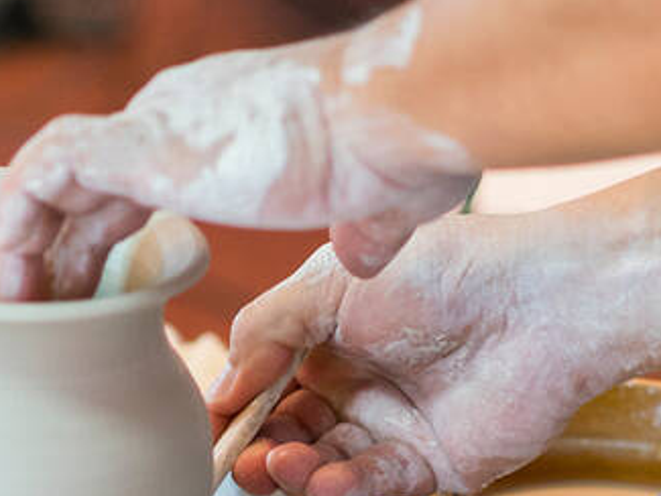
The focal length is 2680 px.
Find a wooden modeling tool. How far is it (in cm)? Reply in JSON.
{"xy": [249, 423], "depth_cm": 106.1}
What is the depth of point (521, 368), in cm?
109.5
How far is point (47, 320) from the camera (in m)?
0.882
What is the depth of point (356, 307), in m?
1.093
